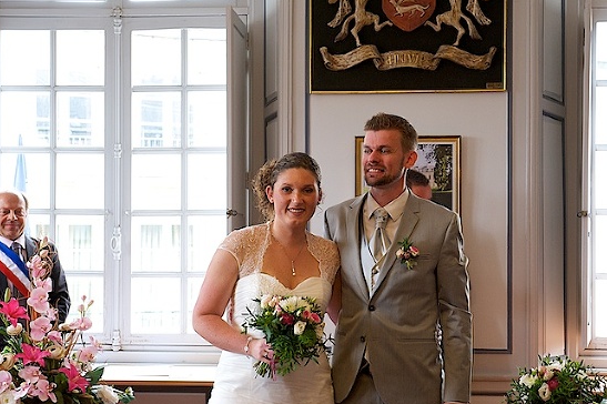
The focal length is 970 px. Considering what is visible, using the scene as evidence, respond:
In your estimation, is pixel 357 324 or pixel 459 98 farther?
pixel 459 98

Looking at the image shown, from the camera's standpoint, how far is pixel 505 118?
18.2 feet

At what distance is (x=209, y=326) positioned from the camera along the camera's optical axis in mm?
3083

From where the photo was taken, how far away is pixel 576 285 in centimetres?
595

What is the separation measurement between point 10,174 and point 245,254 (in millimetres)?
3573

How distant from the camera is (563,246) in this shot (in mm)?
5948

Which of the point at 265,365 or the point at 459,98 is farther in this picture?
the point at 459,98

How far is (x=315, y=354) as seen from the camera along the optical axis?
2951 millimetres

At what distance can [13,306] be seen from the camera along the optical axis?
3.31 m

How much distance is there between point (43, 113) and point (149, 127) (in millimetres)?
699

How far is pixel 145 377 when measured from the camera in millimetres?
5564

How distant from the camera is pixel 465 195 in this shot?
558cm

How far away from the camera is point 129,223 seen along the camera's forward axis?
6227 millimetres

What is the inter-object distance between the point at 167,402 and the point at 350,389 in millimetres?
2539

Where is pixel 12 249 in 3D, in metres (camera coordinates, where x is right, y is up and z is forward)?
(-1.50, -0.25, 5.10)

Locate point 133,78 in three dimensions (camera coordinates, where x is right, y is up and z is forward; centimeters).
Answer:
(-108, 79, 627)

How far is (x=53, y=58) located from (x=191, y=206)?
1.31m

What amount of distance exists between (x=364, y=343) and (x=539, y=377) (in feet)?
1.92

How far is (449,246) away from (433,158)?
2.37m

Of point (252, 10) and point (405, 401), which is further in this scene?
point (252, 10)

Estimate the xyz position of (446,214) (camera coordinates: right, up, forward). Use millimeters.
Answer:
(490, -44, 3316)
